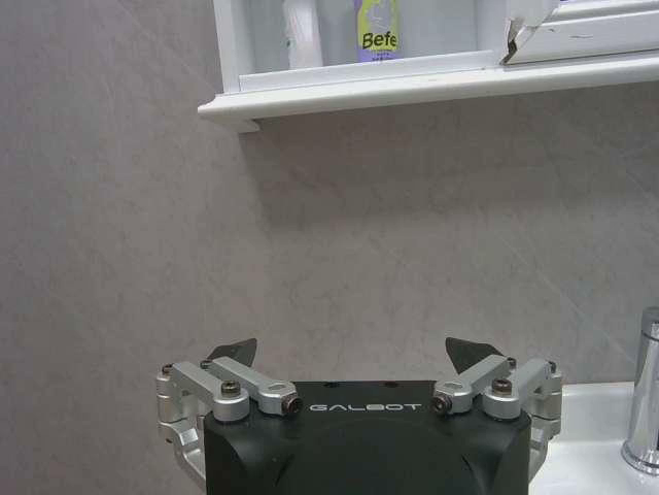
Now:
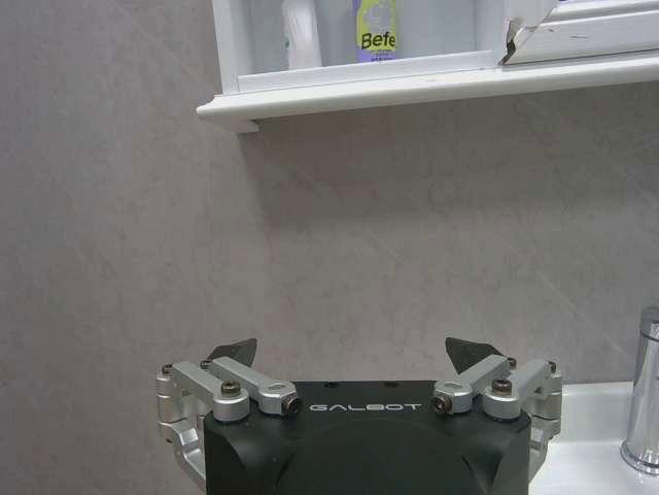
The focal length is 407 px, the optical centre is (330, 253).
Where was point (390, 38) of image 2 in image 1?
[391, 38]
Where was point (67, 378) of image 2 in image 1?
[67, 378]
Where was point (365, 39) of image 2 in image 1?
[366, 39]
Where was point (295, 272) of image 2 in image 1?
[295, 272]
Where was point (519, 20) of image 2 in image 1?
[520, 20]
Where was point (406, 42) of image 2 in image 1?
[407, 42]
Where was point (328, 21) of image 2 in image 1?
[329, 21]
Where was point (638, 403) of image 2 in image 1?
[640, 403]
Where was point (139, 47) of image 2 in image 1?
[140, 47]
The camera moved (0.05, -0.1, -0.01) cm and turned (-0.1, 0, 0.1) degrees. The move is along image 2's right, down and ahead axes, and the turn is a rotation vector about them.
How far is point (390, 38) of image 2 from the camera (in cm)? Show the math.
Match in image 1: (391, 38)
Lens distortion: small
Without the rotation = (391, 38) rotated by (0.1, 0, -0.1) degrees = (391, 37)
Shift in x = 391 − 390 = 1 px, too small to triangulate
Depth ≈ 42.3 cm
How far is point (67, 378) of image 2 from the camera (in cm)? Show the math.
Match in image 1: (67, 378)
Lens distortion: small
Without the rotation = (67, 378) rotated by (0.1, 0, -0.1) degrees = (67, 378)
Shift in x = 67 − 67 = 0 px, too small to triangulate
Depth ≈ 59.8 cm
